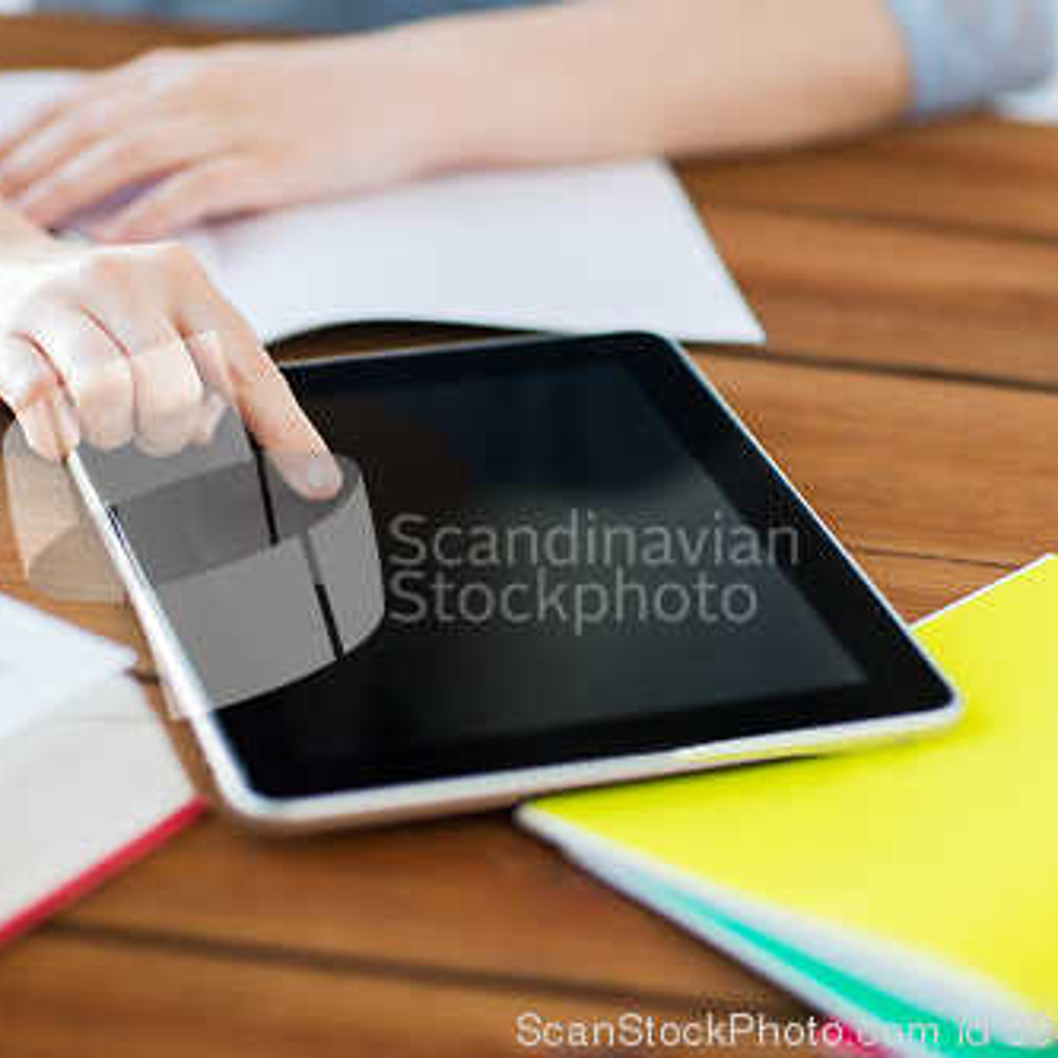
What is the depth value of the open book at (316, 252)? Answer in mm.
Its depth is about 698 millimetres.
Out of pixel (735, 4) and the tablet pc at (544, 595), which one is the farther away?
My answer is pixel (735, 4).
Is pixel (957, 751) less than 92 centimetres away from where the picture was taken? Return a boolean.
true
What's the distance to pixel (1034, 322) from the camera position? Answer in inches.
Maybe 28.0 inches.
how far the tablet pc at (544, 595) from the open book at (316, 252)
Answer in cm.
Looks like 20.3 centimetres.
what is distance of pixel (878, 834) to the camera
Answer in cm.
49.8 centimetres or so.
